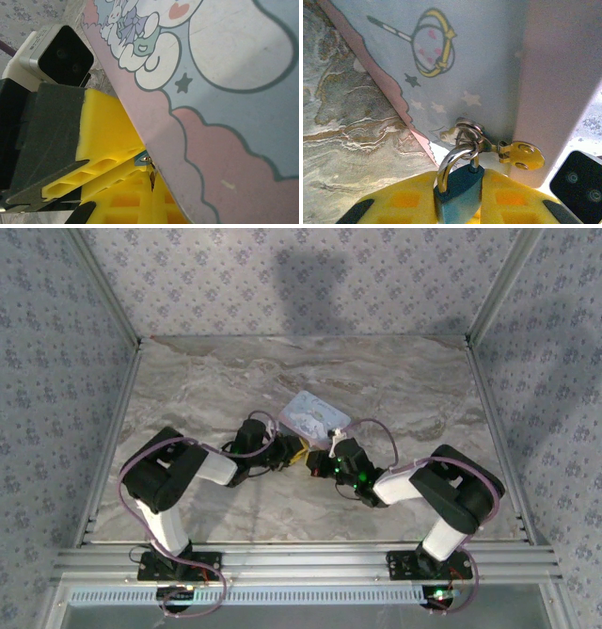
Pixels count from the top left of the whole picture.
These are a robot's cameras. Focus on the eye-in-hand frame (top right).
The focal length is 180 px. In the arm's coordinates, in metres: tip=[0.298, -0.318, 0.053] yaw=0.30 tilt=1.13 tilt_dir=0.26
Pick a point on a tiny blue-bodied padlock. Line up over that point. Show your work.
Tiny blue-bodied padlock: pixel (459, 198)
Spot straight below the gripper: (399, 159)
Gap right in the picture ≈ -0.013 m (measured in the arm's xy plane; from this camera angle, the point appears right of the landing spot)
Gap up in the picture ≈ 0.006 m (measured in the arm's xy plane; from this camera angle, the point appears below the landing spot)
Picture right, in the arm's axes = (cos(yaw), sin(yaw)) = (cos(0.30), sin(0.30)) = (0.955, 0.296)
Picture up, in the arm's axes = (-sin(yaw), cos(yaw)) = (-0.296, 0.955)
Move = gap right × picture right + gap up × picture up = -0.013 × (0.955, 0.296) + 0.006 × (-0.296, 0.955) = (-0.014, 0.002) m
Target = tip + move = (0.298, -0.318) + (-0.014, 0.002) = (0.284, -0.316) m
Distance to move = √((-0.014)² + 0.002²) = 0.014 m
Lined up to begin with (within 0.02 m)? 0.014 < 0.02, so yes
